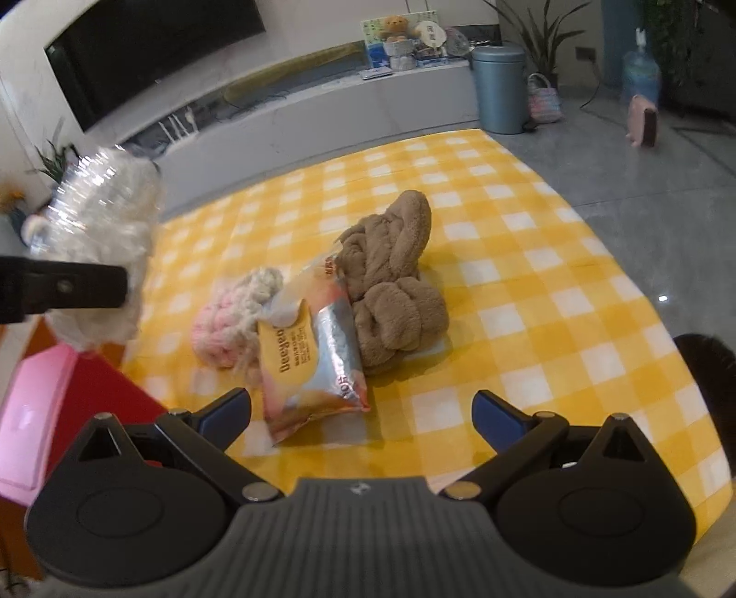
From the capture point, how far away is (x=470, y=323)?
23.9cm

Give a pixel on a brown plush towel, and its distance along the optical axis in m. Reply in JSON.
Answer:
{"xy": [396, 285], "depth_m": 0.217}

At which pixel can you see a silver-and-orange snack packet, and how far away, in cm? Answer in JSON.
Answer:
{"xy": [308, 359], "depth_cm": 19.8}

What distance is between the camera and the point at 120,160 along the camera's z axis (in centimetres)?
13.6

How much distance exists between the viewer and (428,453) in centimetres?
18.8

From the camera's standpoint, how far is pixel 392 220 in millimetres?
232

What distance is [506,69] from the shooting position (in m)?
1.082

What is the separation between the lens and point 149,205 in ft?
0.482

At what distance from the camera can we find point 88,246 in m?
0.113

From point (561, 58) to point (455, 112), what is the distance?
91.4cm

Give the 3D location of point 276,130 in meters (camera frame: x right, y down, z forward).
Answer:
(-0.406, -0.846, 1.431)

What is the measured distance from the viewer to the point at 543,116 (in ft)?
4.257

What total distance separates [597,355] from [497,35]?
1.954 metres

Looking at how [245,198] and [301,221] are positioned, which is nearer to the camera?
[301,221]

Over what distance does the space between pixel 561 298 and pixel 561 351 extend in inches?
1.90

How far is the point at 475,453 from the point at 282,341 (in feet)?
0.445

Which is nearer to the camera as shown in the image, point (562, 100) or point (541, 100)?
point (541, 100)

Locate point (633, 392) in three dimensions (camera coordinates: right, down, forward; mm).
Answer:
(177, 54, 168)

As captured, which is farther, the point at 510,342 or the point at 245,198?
the point at 245,198
